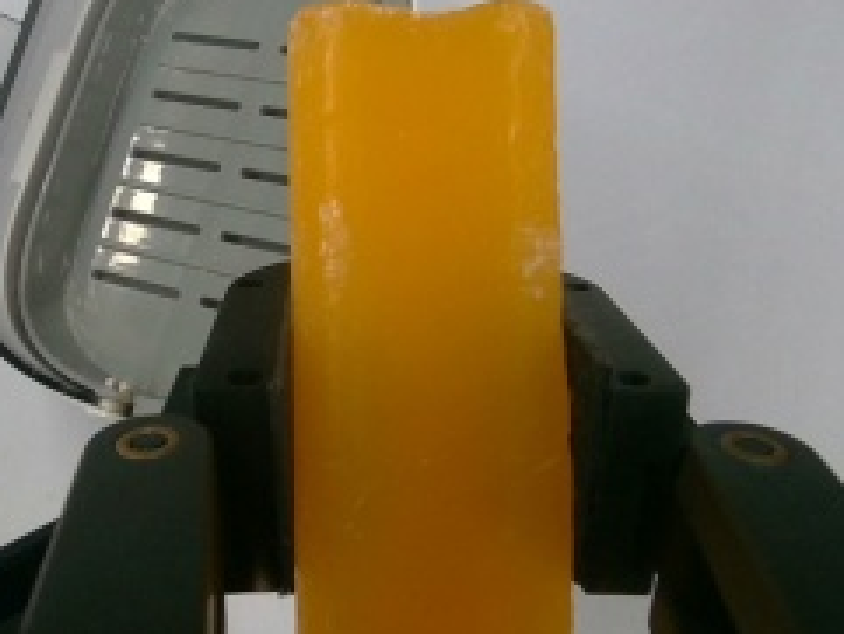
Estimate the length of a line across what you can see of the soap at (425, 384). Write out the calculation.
Real span ≈ 3.2 cm
Endpoints: (295, 387), (565, 382)
Span in pixels = √((565 - 295)² + (387 - 382)²) = 270 px
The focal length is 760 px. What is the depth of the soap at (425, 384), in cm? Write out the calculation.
Depth = focal length · real span / span in pixels = 760 · 3.2 / 270 = 9.0 cm
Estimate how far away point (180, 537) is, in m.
0.064
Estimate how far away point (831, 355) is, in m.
0.217
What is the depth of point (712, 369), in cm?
21.6
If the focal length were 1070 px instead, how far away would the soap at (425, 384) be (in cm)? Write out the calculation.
Depth = focal length · real span / span in pixels = 1070 · 3.2 / 270 = 12.7 cm
